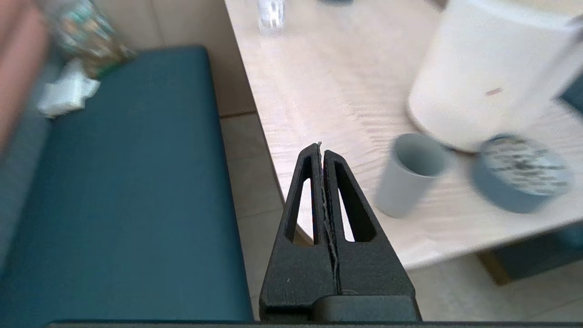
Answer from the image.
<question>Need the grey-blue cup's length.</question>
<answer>0.128 metres</answer>
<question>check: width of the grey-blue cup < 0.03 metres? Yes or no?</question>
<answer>no</answer>
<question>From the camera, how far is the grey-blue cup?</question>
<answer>0.415 metres</answer>
